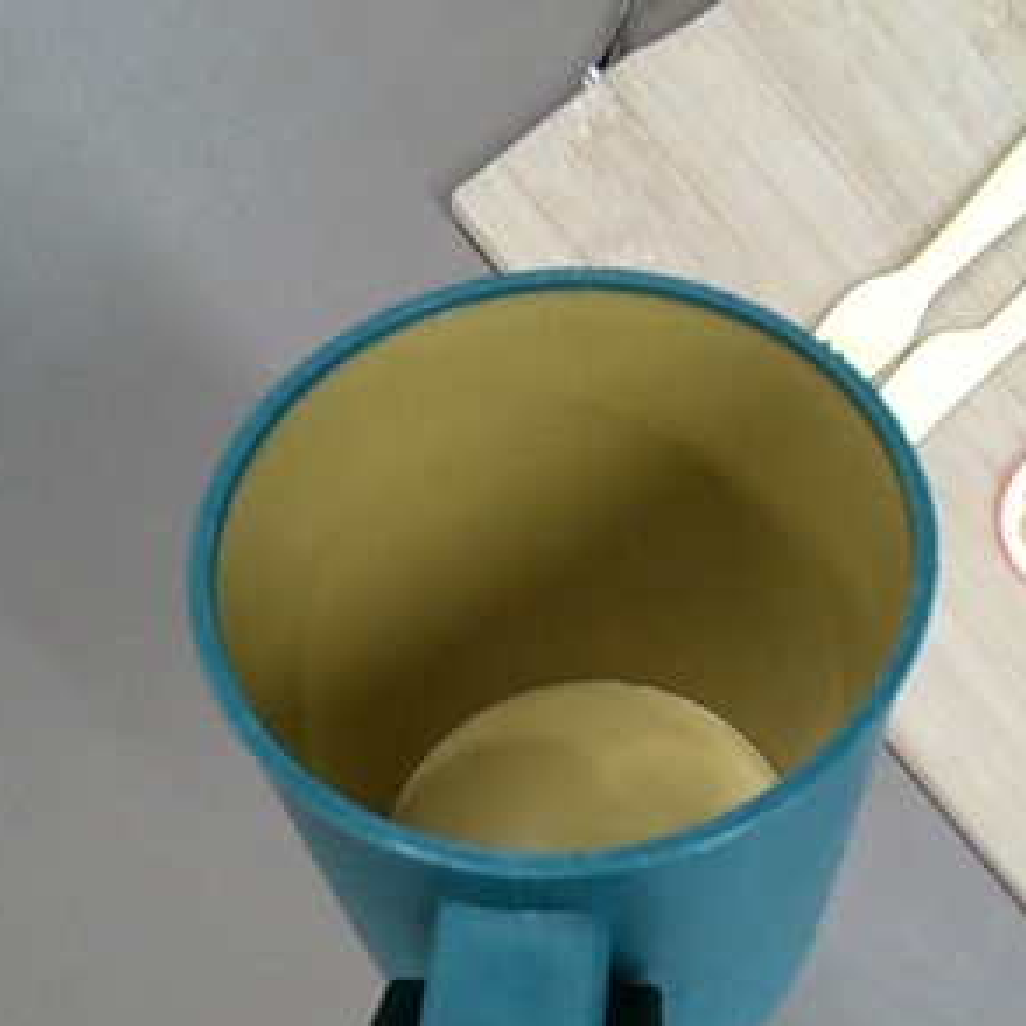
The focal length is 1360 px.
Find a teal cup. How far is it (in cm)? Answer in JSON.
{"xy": [565, 555], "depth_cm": 21.0}
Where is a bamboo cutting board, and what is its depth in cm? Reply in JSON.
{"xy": [775, 152], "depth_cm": 45.8}
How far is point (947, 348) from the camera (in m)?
0.460
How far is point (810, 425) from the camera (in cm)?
17.1
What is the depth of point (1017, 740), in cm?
46.7
